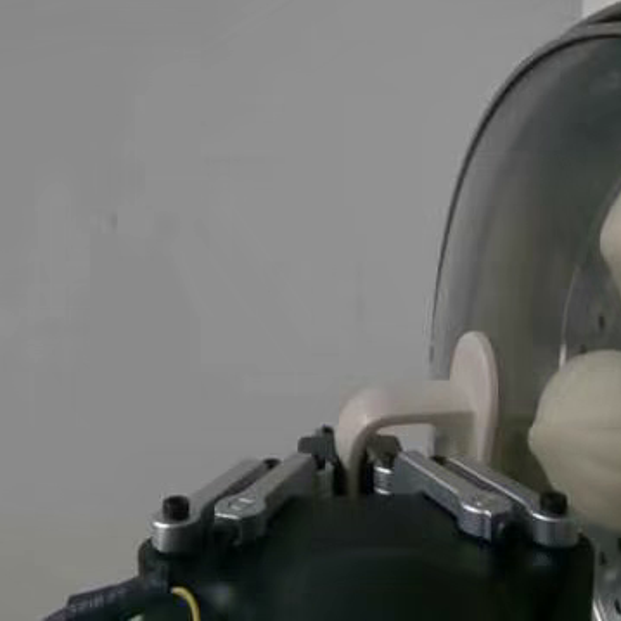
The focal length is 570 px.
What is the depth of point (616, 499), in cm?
23.5
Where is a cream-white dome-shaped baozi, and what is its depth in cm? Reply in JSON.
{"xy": [609, 445], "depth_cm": 23.4}
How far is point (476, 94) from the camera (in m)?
0.515
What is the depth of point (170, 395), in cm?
50.4
